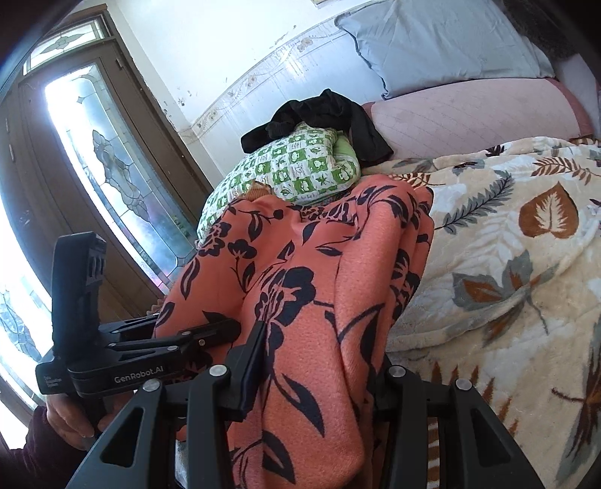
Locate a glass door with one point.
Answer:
(112, 169)

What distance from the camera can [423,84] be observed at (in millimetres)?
445

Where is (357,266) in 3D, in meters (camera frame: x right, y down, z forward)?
(0.022, 0.001, 0.094)

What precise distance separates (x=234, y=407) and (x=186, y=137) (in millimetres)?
1377

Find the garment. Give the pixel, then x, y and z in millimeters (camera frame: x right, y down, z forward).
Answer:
[338, 271], at (14, 3, 99)

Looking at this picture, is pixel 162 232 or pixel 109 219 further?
pixel 162 232

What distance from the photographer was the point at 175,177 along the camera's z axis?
1.007 meters

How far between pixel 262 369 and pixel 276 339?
0.014 m

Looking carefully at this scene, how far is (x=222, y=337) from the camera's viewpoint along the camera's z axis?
17.0 centimetres

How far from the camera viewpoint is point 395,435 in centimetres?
5.0

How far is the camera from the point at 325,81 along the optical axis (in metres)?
0.666

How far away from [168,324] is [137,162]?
3.671 ft

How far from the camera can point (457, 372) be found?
152 mm

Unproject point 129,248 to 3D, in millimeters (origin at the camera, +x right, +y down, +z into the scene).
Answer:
(-780, -74, 809)

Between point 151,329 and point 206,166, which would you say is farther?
point 206,166

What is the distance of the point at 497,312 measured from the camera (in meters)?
0.163

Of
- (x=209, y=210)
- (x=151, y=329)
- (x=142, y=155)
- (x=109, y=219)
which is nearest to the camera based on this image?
(x=151, y=329)

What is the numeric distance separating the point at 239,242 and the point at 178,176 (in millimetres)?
1096

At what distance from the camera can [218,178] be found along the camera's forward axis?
47.34 inches
